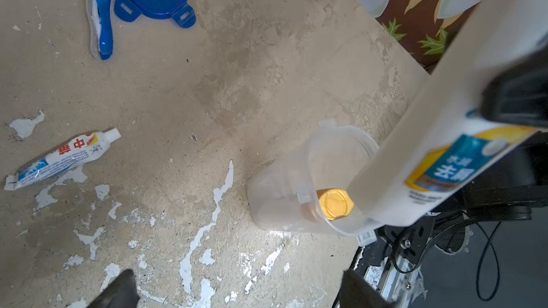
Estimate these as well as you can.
Measure the gap from the fingertips to the toothpaste tube at (67, 159). [centimetres] Digits only. 22.3
Measure the gap from the fingertips to the blue toothbrush at (102, 18). [centimetres] Digits only. 32.3
